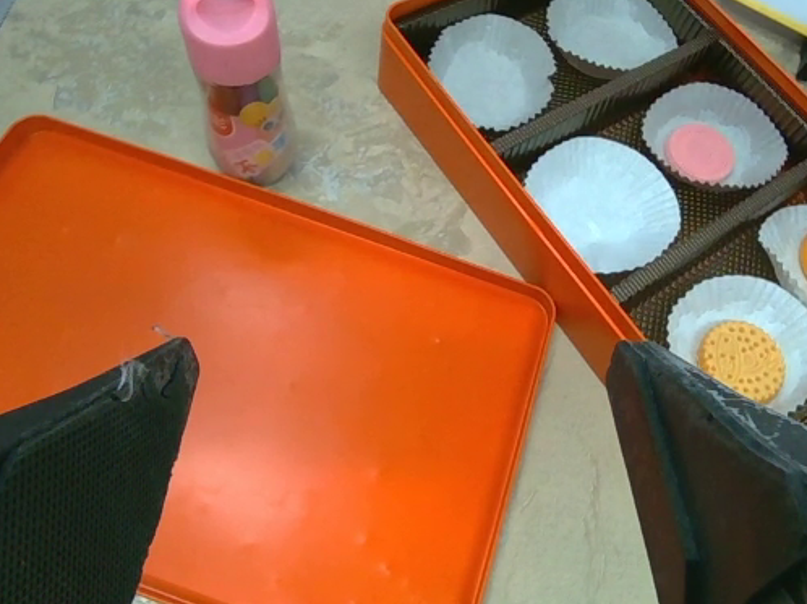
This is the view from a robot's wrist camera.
In a left-right flipped copy of this picture, which side would the orange lid be on relative to the pink cookie near (699, 151), right or left?
Right
Cutting the photo along a vertical line between the round orange cookie near (738, 353) and the pink-capped bottle near (227, 13), which half, right or left, would the round orange cookie near (738, 353) end up in?
Right
Pushing the orange lid in a straight line until it touches the pink-capped bottle near (227, 13): which way does the orange lid travel in the camera's view, right or left?
Right
If someone viewed this photo upside down, would the round orange cookie near (738, 353) look higher than the orange lid to them?
Yes
Which side of centre, right or left, is the only one the round orange cookie near (738, 353) is absent from?
Left
